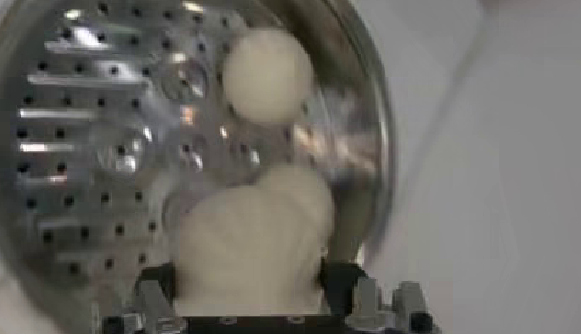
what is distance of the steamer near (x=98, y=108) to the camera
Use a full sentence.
From the lens, the steamer near (x=98, y=108) is about 0.320 metres away.
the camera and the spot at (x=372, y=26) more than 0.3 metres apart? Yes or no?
Yes
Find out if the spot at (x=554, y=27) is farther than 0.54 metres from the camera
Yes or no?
Yes
